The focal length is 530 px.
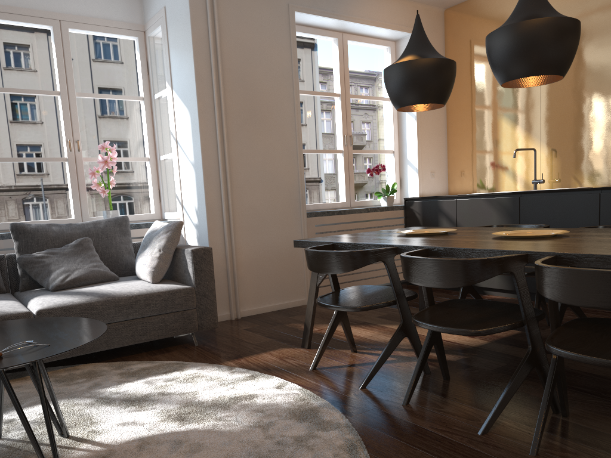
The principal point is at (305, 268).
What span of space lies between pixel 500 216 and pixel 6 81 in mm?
56833

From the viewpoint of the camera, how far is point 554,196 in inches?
158

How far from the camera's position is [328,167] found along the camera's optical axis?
2288 inches

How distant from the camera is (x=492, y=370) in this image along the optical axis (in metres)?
2.70

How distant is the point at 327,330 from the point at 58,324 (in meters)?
1.40

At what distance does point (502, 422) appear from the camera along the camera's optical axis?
2089 mm

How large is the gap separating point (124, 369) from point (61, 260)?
3.30ft

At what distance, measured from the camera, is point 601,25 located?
4.25 m

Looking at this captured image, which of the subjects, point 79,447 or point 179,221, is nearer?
point 79,447

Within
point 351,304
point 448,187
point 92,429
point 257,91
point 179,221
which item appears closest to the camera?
point 92,429

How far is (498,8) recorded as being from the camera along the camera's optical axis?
4960 mm

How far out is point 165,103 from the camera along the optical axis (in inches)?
1082

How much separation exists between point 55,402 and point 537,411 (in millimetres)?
1942

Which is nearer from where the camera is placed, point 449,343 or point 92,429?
point 92,429

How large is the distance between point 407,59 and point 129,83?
53.4 metres

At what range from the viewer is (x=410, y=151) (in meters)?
5.44

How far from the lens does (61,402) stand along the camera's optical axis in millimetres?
2571

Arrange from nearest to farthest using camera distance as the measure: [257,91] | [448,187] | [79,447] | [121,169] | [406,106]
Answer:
1. [79,447]
2. [406,106]
3. [257,91]
4. [448,187]
5. [121,169]

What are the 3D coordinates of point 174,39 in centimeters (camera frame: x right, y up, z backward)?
(-104, 182, -417)

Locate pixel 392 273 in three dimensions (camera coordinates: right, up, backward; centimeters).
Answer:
(42, -2, -256)

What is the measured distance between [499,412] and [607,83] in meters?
3.49

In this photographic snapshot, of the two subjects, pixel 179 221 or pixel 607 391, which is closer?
pixel 607 391

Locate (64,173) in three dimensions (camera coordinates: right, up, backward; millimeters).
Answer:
(-23710, 9343, -51962)
